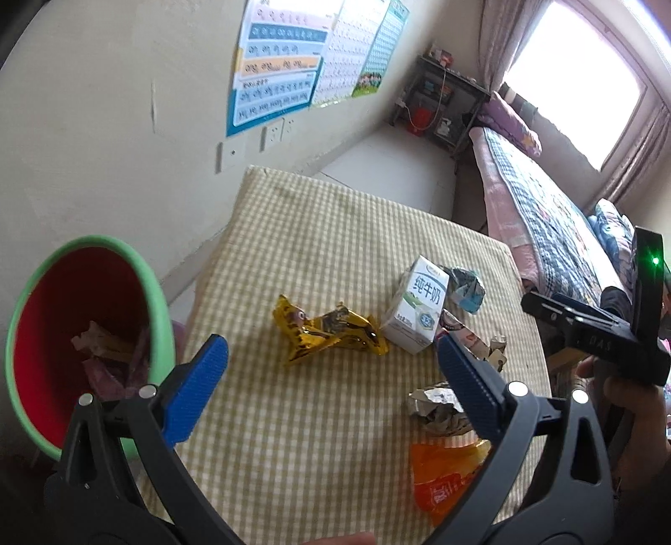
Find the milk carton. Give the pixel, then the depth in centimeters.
[415, 310], 26.1 cm
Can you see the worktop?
Yes.
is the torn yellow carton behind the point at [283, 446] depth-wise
The camera can't see the torn yellow carton from here.
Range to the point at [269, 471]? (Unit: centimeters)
About 16.1 cm.
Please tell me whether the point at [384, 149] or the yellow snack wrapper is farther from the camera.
The point at [384, 149].
